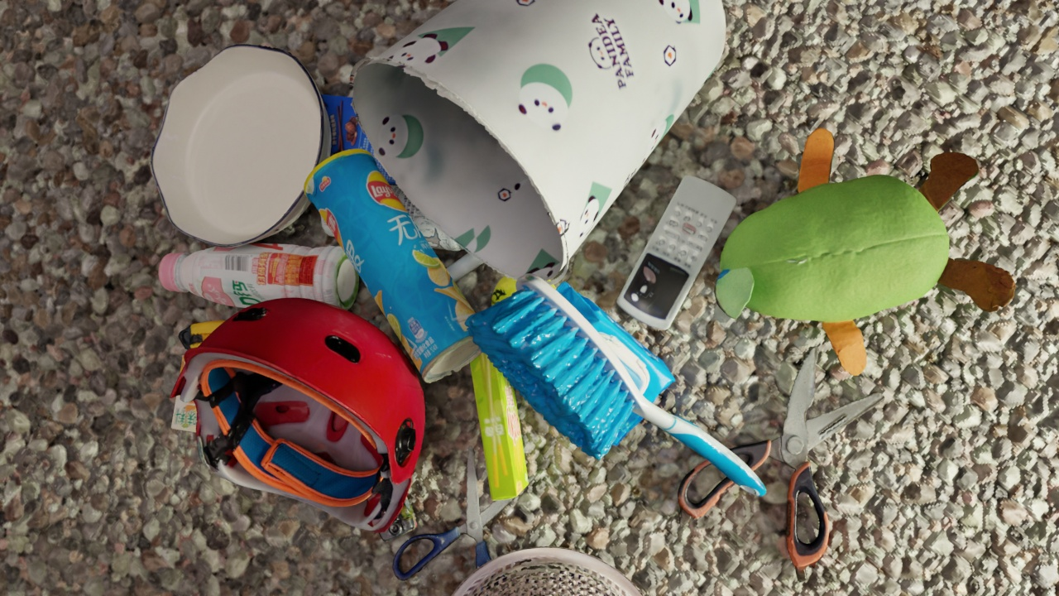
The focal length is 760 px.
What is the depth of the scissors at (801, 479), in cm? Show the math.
Edge pixels: (880, 394), (797, 568)
Actual size across the line of sight ≈ 18.2 cm
Size in the image = √((880 − 797)² + (568 − 394)²) = 193 px
Depth = focal length × actual size ÷ size in the image = 760 × 18.2 ÷ 193 = 71.7 cm
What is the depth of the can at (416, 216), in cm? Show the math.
Edge pixels: (323, 230), (462, 247)
Actual size across the line of sight ≈ 13.9 cm
Size in the image = √((462 − 323)² + (247 − 230)²) = 140 px
Depth = focal length × actual size ÷ size in the image = 760 × 13.9 ÷ 140 = 75.5 cm
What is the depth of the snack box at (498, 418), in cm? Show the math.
Edge pixels: (484, 354), (507, 499)
Actual size across the line of sight ≈ 13.9 cm
Size in the image = √((507 − 484)² + (499 − 354)²) = 147 px
Depth = focal length × actual size ÷ size in the image = 760 × 13.9 ÷ 147 = 71.9 cm
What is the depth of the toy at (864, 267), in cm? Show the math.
Edge pixels: (716, 281), (1014, 281)
Actual size across the line of sight ≈ 26.9 cm
Size in the image = 1014 − 716 = 298 px
Depth = focal length × actual size ÷ size in the image = 760 × 26.9 ÷ 298 = 68.6 cm
